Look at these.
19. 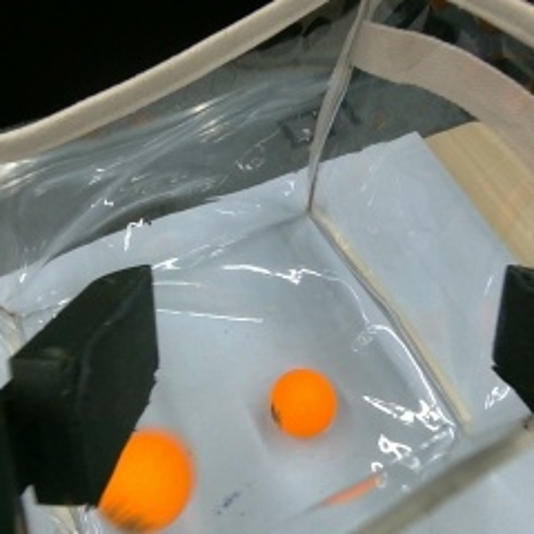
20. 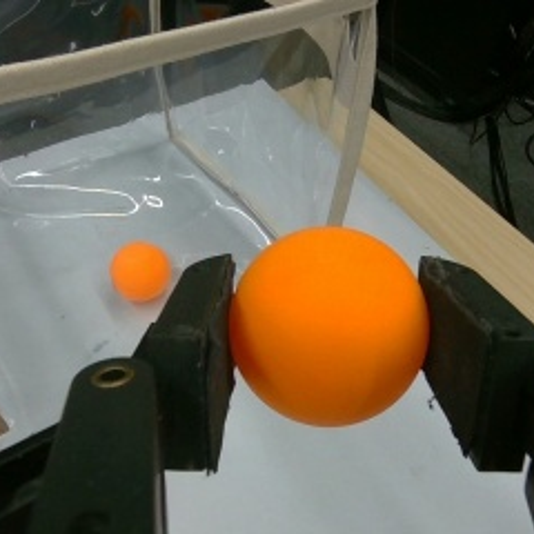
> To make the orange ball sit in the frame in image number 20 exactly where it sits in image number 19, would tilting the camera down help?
No
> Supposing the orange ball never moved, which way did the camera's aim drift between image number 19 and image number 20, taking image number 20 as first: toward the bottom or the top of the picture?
The top
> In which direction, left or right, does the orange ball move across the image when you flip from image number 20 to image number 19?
Right
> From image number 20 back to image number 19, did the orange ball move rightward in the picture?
Yes
